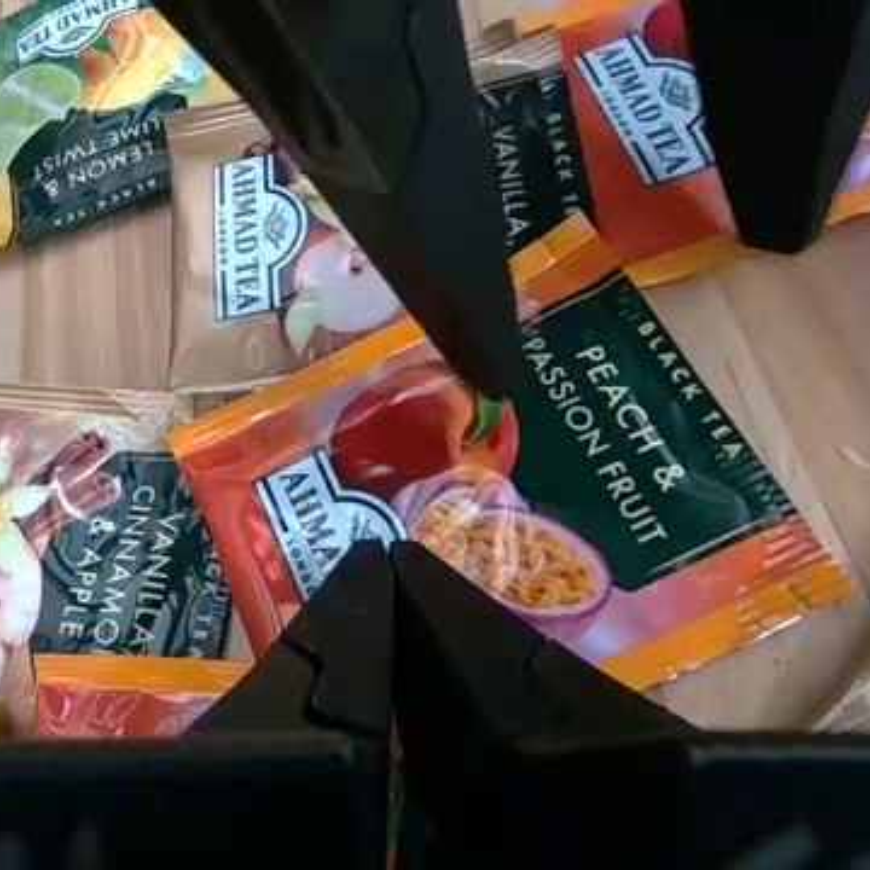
Suppose the red-orange packet at <590, 494> and the lime-green packet at <80, 68> were aligned directly in front of the lens, one behind the other. Which would be hidden, the red-orange packet at <590, 494> or the lime-green packet at <80, 68>?
1. the red-orange packet 2. the lime-green packet
Answer:
2
For someone standing behind the camera and looking the same way, is the red-orange packet at <590, 494> to their right or left?
1. right 2. left
Answer:
1
If someone said the lime-green packet at <80, 68> is nearer the camera than the red-orange packet at <590, 494>, would they be wrong or right?
1. right 2. wrong
Answer:
2
Suppose the red-orange packet at <590, 494> is rotated so it points at the lime-green packet at <80, 68>. Does it then point right or left in the camera's view?
1. right 2. left
Answer:
2
